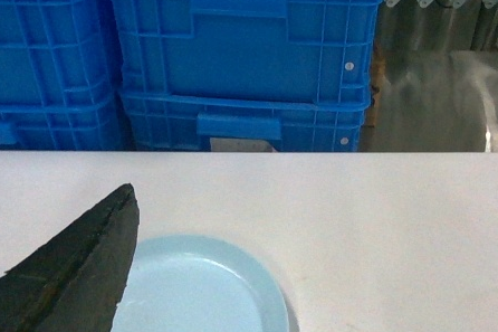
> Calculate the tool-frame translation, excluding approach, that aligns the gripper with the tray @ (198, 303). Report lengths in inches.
left 3.0 in / down 9.7 in
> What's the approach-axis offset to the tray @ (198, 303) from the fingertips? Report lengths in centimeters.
14.9 cm
